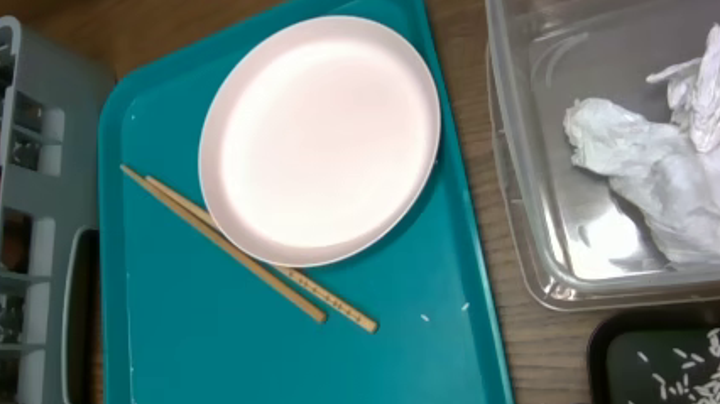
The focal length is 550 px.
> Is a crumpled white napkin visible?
Yes.
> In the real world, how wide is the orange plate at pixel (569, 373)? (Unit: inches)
Not in this picture.
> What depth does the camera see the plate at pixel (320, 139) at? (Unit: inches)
16.0 inches.
